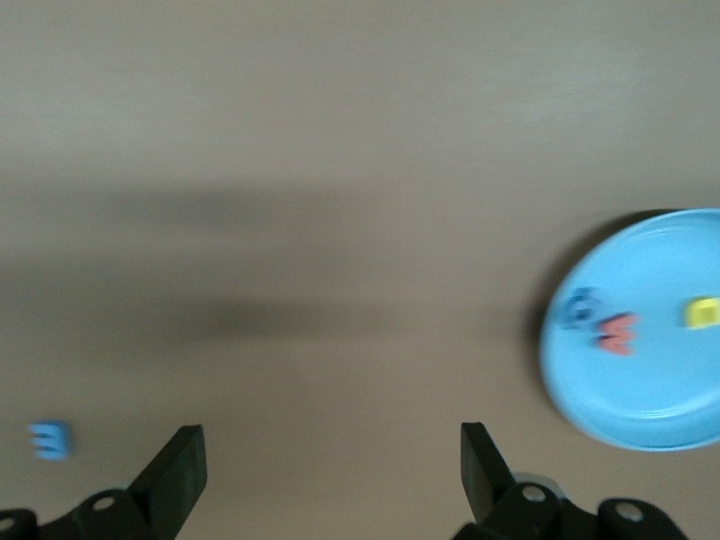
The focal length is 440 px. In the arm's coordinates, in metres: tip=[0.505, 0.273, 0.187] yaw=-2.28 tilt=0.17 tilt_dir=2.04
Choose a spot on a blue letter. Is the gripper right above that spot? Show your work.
Blue letter: pixel (583, 306)
Where the gripper would land: (361, 282)
Offset right in the image ≈ 0.172 m
Offset up in the image ≈ -0.016 m
Image right, in the arm's axes = (cos(yaw), sin(yaw)) = (cos(-2.28), sin(-2.28)) = (-0.651, -0.759)
Image up, in the arm's axes = (-sin(yaw), cos(yaw)) = (0.759, -0.651)
Move = offset right * image right + offset up * image up = 0.172 * (-0.651, -0.759) + (-0.016) * (0.759, -0.651) = (-0.124, -0.120) m
Goal = tip + move = (0.505, 0.273) + (-0.124, -0.120) = (0.381, 0.153) m
Distance to move = sqrt((-0.124)^2 + (-0.120)^2) = 0.173 m
Lined up (within 0.02 m)? 0.173 >= 0.02, so no
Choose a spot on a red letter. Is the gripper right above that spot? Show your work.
Red letter: pixel (618, 334)
Where the gripper would land: (361, 282)
Offset right in the image ≈ 0.203 m
Offset up in the image ≈ -0.040 m
Image right, in the arm's axes = (cos(yaw), sin(yaw)) = (cos(-2.28), sin(-2.28)) = (-0.651, -0.759)
Image up, in the arm's axes = (-sin(yaw), cos(yaw)) = (0.759, -0.651)
Move = offset right * image right + offset up * image up = 0.203 * (-0.651, -0.759) + (-0.040) * (0.759, -0.651) = (-0.163, -0.128) m
Goal = tip + move = (0.505, 0.273) + (-0.163, -0.128) = (0.342, 0.145) m
Distance to move = sqrt((-0.163)^2 + (-0.128)^2) = 0.207 m
Lined up (within 0.02 m)? 0.207 >= 0.02, so no
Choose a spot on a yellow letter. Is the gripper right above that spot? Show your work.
Yellow letter: pixel (704, 311)
Where the gripper would land: (361, 282)
Offset right in the image ≈ 0.265 m
Offset up in the image ≈ -0.019 m
Image right, in the arm's axes = (cos(yaw), sin(yaw)) = (cos(-2.28), sin(-2.28)) = (-0.651, -0.759)
Image up, in the arm's axes = (-sin(yaw), cos(yaw)) = (0.759, -0.651)
Move = offset right * image right + offset up * image up = 0.265 * (-0.651, -0.759) + (-0.019) * (0.759, -0.651) = (-0.187, -0.189) m
Goal = tip + move = (0.505, 0.273) + (-0.187, -0.189) = (0.318, 0.084) m
Distance to move = sqrt((-0.187)^2 + (-0.189)^2) = 0.266 m
Lined up (within 0.02 m)? 0.266 >= 0.02, so no
